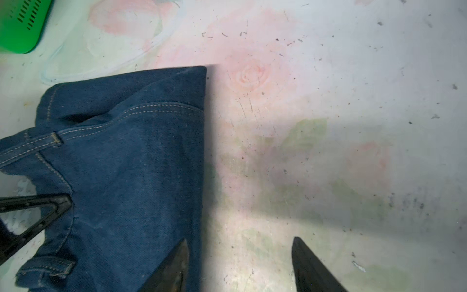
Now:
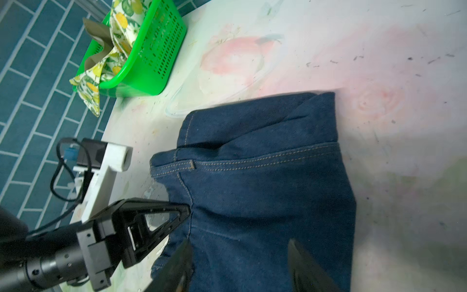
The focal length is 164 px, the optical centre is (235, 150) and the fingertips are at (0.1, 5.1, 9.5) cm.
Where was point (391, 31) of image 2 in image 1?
[266, 13]
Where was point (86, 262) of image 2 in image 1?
out of view
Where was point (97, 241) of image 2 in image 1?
out of view
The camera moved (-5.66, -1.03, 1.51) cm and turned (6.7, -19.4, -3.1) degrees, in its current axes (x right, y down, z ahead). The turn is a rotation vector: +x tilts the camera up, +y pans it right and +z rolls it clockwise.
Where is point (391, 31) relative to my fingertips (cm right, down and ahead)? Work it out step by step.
Same point in image 1: (266, 13)
Lens distortion: small
Corrected for the turn = (266, 13) rotated by (-6.7, 19.4, 3.1) degrees = (332, 31)
Disparity in x = 332 - 391 = -59 px
Pixels from centre = 332 - 235 = 97 px
Depth = (focal length × move right - pixels from centre × move ahead) / disparity = (164 × (-5.66) - 97 × 1.51) / (-59) = (-928.24 - 146.47) / (-59) = -1074.71 / (-59) = 18.2 cm
Right of the camera ≈ 17.4 cm
Down from the camera ≈ -12.3 cm
Offset = (right, down, depth) - fingertips = (17.4, -12.3, 18.2) - (0.1, 5.1, 9.5) = (17.3, -17.4, 8.7) cm
Between the fingers? no
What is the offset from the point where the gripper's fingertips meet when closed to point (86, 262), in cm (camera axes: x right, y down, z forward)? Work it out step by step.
Same point in image 1: out of view, so can't triangulate
Estimated depth ≈ 15.2 cm
Right of the camera ≈ -13.9 cm
Down from the camera ≈ 9.7 cm
Offset = (right, down, depth) - fingertips = (-13.9, 9.7, 15.2) - (0.1, 5.1, 9.5) = (-14.0, 4.6, 5.7) cm
Between the fingers? no
